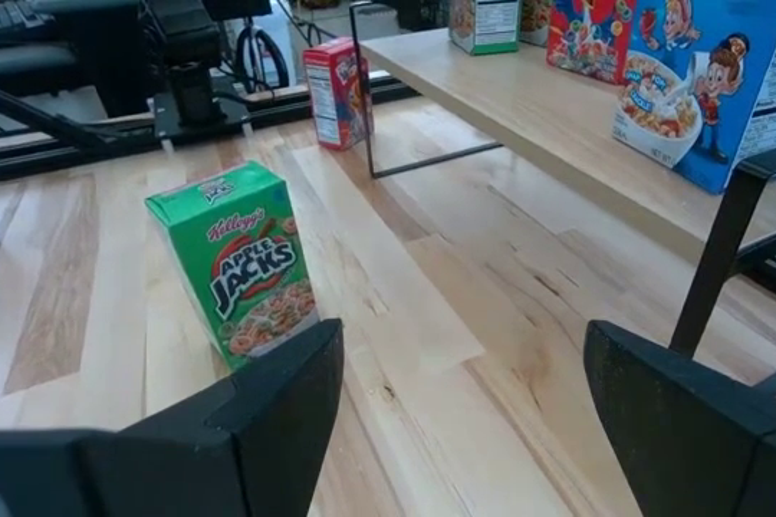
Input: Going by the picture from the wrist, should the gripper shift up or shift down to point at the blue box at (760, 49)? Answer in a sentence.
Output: In the camera picture, the vertical way to aim at the blue box at (760, 49) is up.
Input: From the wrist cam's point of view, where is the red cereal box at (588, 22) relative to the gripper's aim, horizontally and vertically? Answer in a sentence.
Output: The gripper is lined up with the red cereal box at (588, 22) once it moves 0.101 m right and 0.099 m up.
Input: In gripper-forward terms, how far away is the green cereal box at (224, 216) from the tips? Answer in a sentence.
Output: In the pointing direction, the distance still to close between the jaws and the green cereal box at (224, 216) is 0.162 m.
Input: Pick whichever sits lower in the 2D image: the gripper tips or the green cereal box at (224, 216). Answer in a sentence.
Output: In the 2D image, the gripper tips appear lower than the green cereal box at (224, 216).
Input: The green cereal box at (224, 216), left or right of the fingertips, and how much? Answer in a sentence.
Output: Centering the tool tip on the green cereal box at (224, 216) calls for a sideways translation of 0.125 m left.
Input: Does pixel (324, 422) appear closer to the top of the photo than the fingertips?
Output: No.
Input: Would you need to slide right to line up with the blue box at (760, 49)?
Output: Yes.
